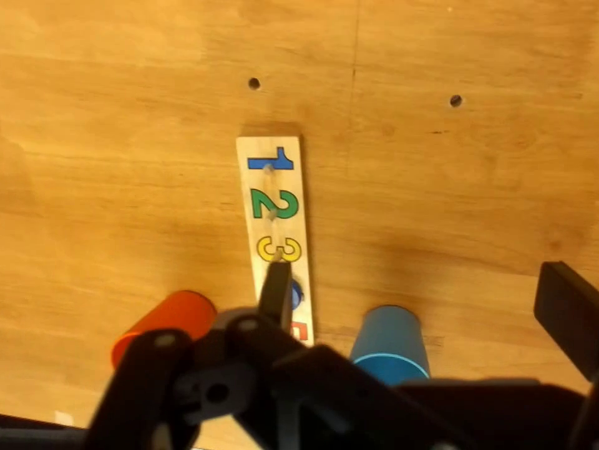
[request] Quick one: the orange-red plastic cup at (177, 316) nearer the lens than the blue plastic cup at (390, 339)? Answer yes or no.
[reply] no
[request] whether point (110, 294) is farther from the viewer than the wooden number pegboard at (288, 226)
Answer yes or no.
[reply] yes
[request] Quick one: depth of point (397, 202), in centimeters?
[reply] It's 38.5 cm away.
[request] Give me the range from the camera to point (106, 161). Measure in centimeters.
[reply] Its depth is about 43.5 cm.
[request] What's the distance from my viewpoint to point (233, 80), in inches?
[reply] I'd estimate 14.9 in.
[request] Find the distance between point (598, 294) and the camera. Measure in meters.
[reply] Close to 0.127 m.
